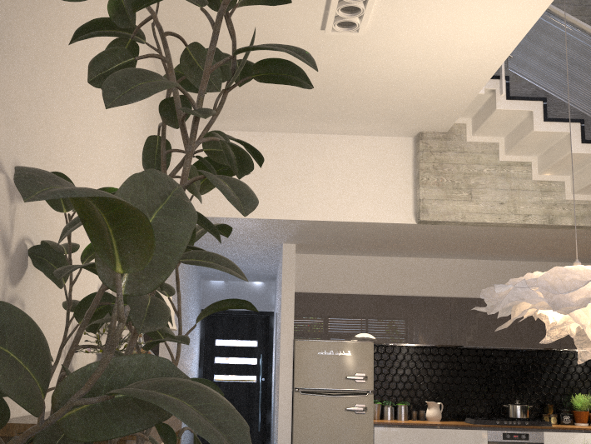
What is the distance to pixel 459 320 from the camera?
8149 millimetres

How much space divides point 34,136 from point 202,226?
0.99 meters

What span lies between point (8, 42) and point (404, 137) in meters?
5.03

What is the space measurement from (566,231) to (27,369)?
668 centimetres

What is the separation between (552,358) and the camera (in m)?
8.46

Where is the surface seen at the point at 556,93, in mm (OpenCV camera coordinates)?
(2062, -1013, 5934)

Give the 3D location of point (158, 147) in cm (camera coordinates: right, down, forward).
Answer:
(-37, -20, 198)

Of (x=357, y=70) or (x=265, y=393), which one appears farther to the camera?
(x=265, y=393)

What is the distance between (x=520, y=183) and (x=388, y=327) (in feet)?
7.45

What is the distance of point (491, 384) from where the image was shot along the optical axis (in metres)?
8.36

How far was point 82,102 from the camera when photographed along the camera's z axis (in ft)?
10.7

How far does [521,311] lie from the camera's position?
4151 mm

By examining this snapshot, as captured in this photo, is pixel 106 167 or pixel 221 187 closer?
pixel 221 187

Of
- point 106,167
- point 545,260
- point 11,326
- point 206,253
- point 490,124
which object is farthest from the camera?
point 545,260

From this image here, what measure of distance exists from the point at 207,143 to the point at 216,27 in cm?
47

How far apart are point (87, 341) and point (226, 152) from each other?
2169mm

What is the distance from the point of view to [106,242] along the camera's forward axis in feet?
3.04

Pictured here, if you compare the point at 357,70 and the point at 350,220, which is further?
the point at 350,220

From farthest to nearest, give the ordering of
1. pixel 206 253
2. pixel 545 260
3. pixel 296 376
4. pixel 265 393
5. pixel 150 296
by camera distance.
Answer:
pixel 265 393 > pixel 545 260 > pixel 296 376 > pixel 206 253 > pixel 150 296

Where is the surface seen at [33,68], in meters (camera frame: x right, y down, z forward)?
(-0.90, -0.53, 2.53)

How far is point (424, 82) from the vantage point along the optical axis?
564 centimetres

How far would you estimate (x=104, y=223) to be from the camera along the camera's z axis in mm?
892

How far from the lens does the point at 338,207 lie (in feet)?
22.1
